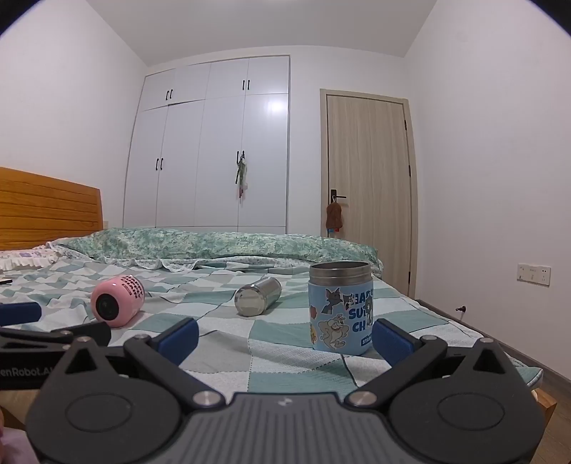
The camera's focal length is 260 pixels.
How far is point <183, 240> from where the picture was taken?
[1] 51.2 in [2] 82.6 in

[1] 51.2 in

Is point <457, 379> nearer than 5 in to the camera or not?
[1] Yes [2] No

[1] Yes

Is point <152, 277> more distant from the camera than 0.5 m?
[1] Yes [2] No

[1] Yes

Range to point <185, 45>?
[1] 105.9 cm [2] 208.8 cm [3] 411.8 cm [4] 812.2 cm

[2] 208.8 cm

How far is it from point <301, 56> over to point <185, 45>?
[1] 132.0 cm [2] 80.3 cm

[1] 132.0 cm

